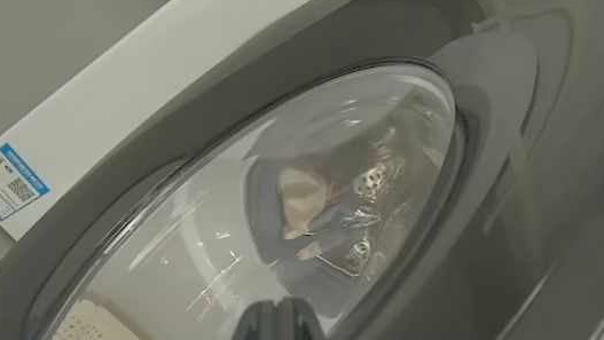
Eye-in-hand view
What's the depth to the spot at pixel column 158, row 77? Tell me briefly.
19.4 in, roughly.
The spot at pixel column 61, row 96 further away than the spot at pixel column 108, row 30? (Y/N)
N.
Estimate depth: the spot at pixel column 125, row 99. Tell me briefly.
Around 20.1 in.
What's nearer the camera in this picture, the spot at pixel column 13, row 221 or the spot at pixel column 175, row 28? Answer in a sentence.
The spot at pixel column 175, row 28 is closest.
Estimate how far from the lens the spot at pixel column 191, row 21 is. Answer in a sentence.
I'd estimate 18.3 in.
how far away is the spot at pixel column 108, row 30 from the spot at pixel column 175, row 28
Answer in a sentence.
It's about 22.4 in.
